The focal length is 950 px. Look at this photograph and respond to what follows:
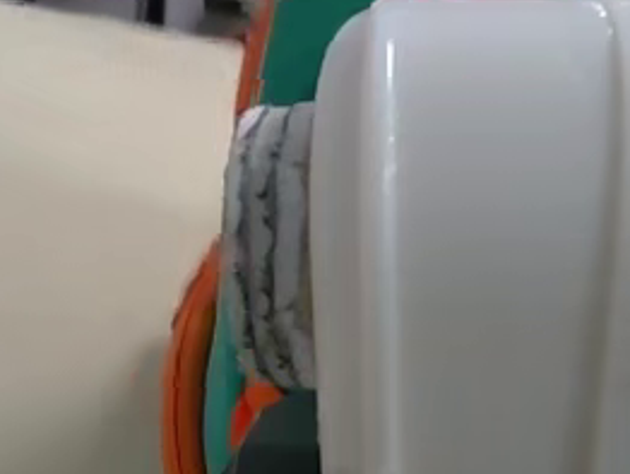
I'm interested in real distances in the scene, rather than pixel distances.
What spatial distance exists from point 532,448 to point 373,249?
0.016m

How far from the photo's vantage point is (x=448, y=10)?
63 mm

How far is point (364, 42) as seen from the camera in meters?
0.062

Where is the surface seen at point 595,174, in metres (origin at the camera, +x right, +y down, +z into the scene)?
(0.017, -0.004, 0.058)

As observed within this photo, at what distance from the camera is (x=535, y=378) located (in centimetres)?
5.7

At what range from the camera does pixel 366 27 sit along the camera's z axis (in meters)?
0.063

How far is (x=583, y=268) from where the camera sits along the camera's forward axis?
58mm

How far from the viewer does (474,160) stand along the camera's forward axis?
0.059m

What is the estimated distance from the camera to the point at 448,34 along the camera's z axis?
6.2 centimetres

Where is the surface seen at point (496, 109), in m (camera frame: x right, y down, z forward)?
(0.011, -0.008, 0.059)

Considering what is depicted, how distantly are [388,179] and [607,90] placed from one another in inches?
0.58

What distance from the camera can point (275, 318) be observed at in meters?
0.074

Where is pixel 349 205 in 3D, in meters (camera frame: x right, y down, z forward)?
(0.002, -0.002, 0.060)

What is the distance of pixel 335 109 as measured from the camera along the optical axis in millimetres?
62
